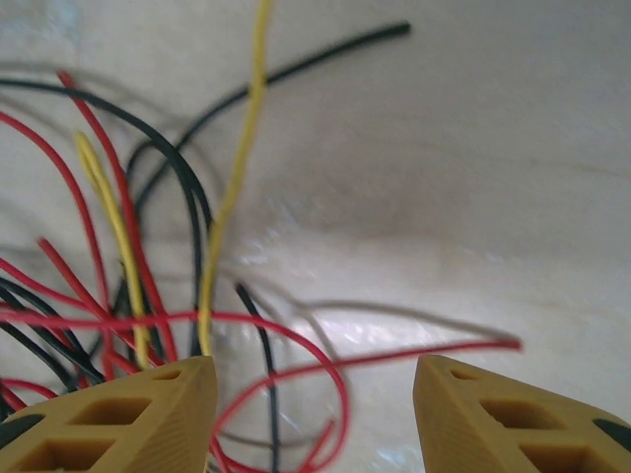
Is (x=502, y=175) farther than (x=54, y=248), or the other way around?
(x=54, y=248)

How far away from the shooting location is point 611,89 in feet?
0.358

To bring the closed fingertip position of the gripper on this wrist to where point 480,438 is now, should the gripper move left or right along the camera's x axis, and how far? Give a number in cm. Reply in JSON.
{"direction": "right", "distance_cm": 2.5}

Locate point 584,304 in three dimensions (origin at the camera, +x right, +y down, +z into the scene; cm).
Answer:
(8.8, 2.3, 12.4)

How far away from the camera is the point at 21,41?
14.2cm

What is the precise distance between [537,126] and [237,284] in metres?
0.113

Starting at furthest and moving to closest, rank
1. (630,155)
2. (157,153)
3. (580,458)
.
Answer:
(157,153), (630,155), (580,458)

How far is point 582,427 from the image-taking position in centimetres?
6.2

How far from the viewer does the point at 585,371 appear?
0.129m

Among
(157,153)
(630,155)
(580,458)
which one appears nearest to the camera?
(580,458)

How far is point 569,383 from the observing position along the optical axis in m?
0.131

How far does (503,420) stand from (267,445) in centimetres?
11.9

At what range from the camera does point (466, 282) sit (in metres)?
0.130

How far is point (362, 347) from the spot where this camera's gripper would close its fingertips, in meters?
0.053

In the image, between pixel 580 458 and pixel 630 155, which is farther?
pixel 630 155

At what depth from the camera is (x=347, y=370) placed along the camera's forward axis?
0.482 feet

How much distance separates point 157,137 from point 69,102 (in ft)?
0.135

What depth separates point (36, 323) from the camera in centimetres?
15.5

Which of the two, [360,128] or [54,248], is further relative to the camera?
[54,248]

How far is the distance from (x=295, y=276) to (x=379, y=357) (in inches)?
1.69

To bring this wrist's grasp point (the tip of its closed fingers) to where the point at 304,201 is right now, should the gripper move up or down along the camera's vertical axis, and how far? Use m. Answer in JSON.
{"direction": "up", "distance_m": 0.045}

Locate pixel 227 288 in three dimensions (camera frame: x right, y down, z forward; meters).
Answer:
(-0.033, 0.021, 0.149)

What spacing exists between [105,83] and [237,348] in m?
0.111

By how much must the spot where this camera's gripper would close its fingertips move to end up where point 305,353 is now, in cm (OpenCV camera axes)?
(-0.4, 1.2, 5.5)

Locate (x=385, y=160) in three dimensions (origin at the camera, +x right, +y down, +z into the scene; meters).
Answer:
(0.024, -0.024, 0.126)

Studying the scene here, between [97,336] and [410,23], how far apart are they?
170 millimetres

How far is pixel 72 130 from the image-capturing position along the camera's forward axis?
0.146m
